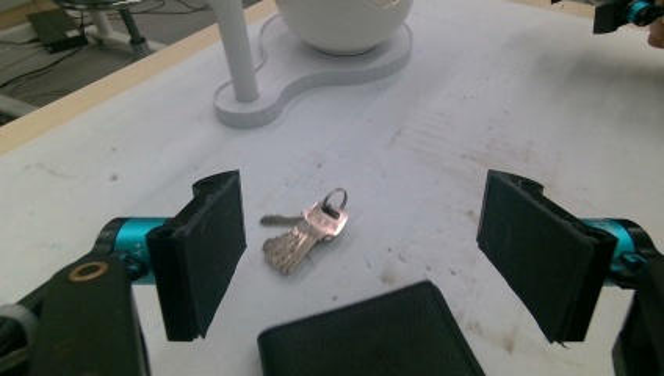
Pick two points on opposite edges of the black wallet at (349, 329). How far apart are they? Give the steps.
True span ~ 9.1 cm
Opposite edges: (268, 329), (459, 329)
Span in pixels = 459 - 268 = 191 px
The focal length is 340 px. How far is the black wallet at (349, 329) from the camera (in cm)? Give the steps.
Distance from the camera = focal length * true span / span in pixels = 340 * 9.1 / 191 = 16.2 cm
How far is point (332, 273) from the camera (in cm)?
19.8
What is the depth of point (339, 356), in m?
0.152
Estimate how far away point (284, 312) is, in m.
0.183
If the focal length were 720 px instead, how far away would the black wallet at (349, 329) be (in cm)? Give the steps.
Distance from the camera = focal length * true span / span in pixels = 720 * 9.1 / 191 = 34.3 cm
